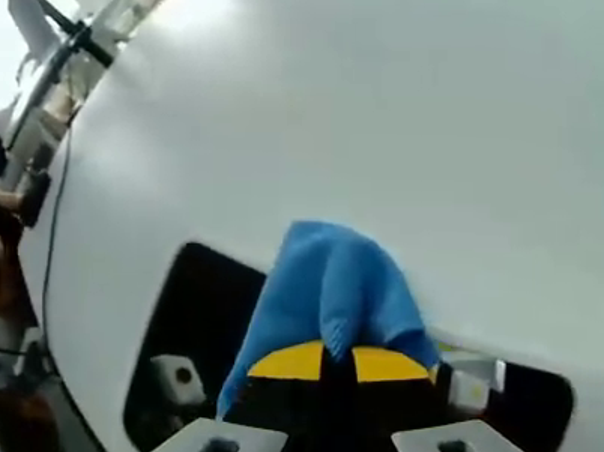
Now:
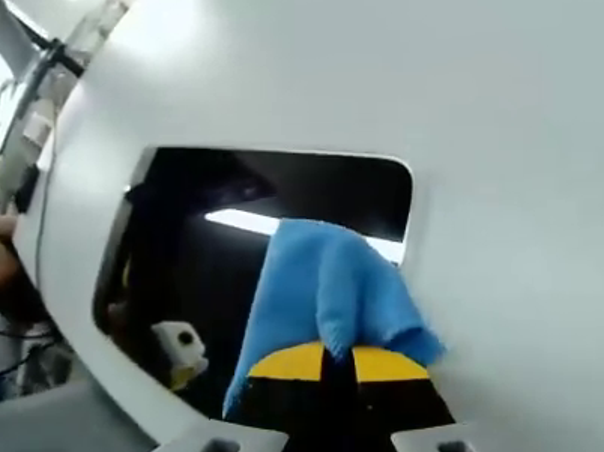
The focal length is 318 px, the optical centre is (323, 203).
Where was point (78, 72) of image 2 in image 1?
[105, 62]
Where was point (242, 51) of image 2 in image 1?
[336, 112]
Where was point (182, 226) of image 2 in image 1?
hidden
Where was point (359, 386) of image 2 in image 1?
on the gripper
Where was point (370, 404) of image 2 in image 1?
on the gripper
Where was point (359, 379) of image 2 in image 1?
on the gripper
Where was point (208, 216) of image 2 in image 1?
hidden
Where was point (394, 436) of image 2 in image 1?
on the gripper
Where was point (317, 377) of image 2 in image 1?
on the gripper
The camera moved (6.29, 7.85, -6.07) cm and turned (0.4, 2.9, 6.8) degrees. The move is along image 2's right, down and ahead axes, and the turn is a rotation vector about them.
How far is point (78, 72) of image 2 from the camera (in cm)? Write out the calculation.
Match in image 1: (105, 62)
Lens distortion: too large to triangulate
Estimated depth ≈ 69.0 cm
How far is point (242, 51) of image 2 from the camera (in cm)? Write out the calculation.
Match in image 1: (336, 112)
Lens distortion: too large to triangulate
Estimated depth ≈ 25.0 cm
